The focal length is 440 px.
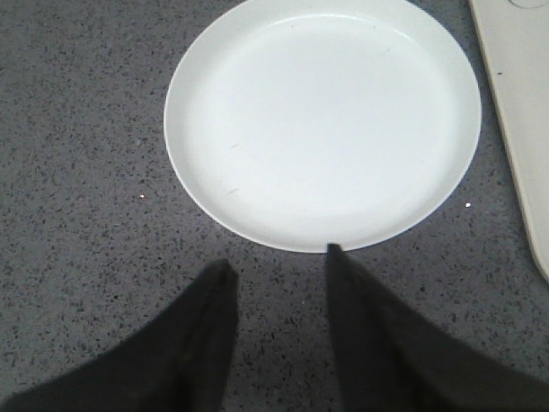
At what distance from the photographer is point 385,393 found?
0.267 feet

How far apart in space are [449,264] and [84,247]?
0.684 ft

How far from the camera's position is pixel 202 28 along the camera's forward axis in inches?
12.55

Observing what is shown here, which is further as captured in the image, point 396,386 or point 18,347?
point 18,347

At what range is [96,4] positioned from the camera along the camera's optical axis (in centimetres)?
33.9

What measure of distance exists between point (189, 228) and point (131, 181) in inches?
2.02

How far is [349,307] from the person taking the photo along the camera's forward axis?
4.04 inches

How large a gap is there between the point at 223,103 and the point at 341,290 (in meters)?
0.205

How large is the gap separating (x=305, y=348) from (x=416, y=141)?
13.3 cm

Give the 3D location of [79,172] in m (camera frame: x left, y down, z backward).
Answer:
(0.125, -0.022, -0.286)

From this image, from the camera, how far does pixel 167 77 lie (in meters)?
0.306

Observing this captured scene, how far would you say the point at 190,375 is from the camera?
7.9 centimetres

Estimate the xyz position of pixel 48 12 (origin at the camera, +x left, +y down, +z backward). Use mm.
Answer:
(177, -151, -342)

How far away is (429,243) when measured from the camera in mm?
241

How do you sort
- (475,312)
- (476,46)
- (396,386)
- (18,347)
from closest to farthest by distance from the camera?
(396,386) → (475,312) → (18,347) → (476,46)

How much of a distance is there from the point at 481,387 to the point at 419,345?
0.013 meters

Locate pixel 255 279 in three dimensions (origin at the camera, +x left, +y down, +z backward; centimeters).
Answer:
(1.0, 4.1, -24.7)

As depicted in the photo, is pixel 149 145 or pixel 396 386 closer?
pixel 396 386

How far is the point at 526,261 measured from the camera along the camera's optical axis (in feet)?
0.758

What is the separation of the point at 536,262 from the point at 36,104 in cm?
32.6

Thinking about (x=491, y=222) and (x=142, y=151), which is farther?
(x=142, y=151)

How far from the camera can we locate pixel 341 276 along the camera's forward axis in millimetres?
110

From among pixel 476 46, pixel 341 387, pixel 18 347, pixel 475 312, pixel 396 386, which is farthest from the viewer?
pixel 476 46
